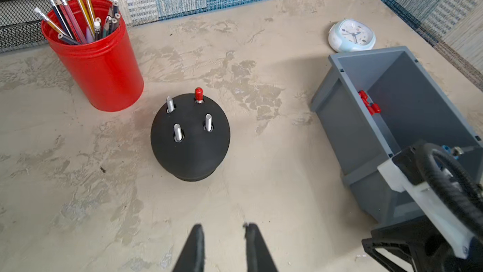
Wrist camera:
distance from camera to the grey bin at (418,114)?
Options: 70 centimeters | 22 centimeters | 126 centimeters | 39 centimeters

39 centimeters

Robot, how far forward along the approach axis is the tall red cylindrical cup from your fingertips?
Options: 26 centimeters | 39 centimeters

26 centimeters

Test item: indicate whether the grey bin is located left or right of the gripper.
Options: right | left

right

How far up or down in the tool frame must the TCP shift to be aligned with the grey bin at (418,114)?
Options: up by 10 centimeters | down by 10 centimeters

down by 10 centimeters

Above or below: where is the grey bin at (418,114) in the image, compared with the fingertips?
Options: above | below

above

